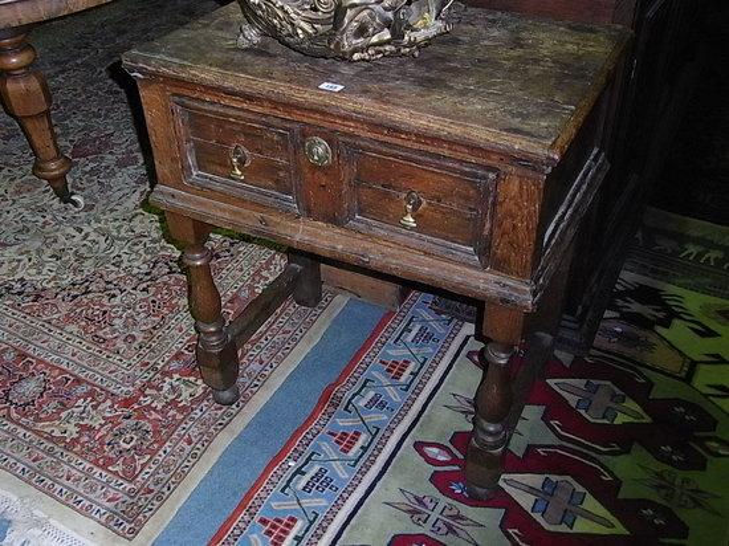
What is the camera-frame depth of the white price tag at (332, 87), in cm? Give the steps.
Edges: (319, 84), (343, 89)
Physical size across the view ≈ 4.1 cm
Size in pixels = sqrt((343 - 319)^2 + (89 - 84)^2) = 25 px
Focal length ≈ 830 px
Distance = focal length * physical size / size in pixels = 830 * 4.1 / 25 = 136.1 cm
